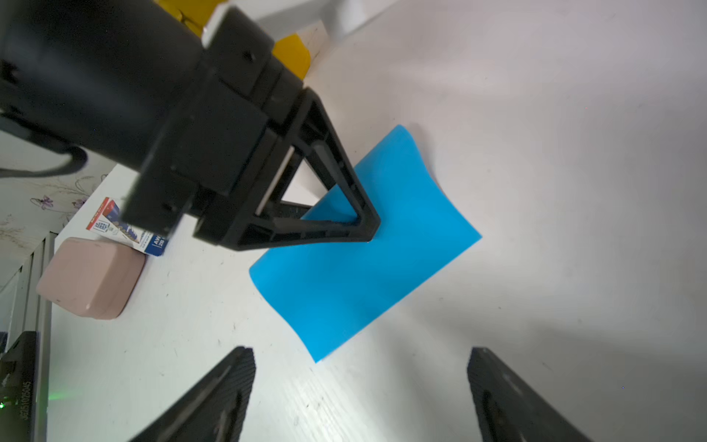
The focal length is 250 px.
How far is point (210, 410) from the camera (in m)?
0.077
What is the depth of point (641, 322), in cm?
10.1
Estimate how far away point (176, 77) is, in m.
0.080
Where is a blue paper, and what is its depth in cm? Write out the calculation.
Pixel: (332, 286)
Opposite edges: (274, 308), (435, 184)
Span in the image = sqrt((435 - 274)^2 + (308 - 184)^2) = 203 px
Real span: about 11.8 cm
Distance = focal length * real span / span in the image = 250 * 11.8 / 203 = 14.5 cm
